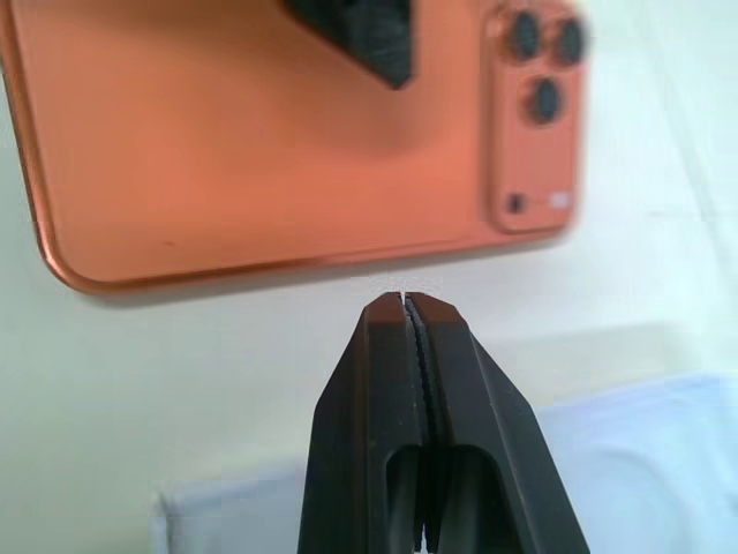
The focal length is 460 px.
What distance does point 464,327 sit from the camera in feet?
0.251

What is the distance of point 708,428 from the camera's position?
0.594 feet

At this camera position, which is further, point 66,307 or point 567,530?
point 66,307

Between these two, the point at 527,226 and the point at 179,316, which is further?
the point at 527,226

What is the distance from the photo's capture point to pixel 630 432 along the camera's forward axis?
0.166 metres

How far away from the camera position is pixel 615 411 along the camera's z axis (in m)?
0.167

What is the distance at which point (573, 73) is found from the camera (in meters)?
0.187

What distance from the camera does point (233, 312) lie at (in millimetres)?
129

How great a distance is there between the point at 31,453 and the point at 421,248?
4.75 inches

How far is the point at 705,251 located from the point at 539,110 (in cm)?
12.5

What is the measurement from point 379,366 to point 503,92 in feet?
0.456

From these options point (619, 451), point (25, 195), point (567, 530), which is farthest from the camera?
point (619, 451)

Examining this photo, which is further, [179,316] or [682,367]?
[682,367]

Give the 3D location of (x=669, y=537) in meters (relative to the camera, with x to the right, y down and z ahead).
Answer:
(0.107, 0.091, 0.157)

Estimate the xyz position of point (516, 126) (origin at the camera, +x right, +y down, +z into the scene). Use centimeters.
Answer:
(5.8, -5.7, 17.3)

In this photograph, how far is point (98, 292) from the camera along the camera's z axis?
0.114 meters

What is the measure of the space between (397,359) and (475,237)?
106 millimetres

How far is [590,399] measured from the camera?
0.541 feet

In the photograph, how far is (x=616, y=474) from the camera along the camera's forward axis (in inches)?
6.18

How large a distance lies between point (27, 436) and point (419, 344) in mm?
94

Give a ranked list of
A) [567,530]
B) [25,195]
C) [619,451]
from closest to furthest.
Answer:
[567,530]
[25,195]
[619,451]

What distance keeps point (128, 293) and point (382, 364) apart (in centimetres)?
8.1

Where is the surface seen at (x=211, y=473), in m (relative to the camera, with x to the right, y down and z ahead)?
(-0.038, 0.049, 0.113)
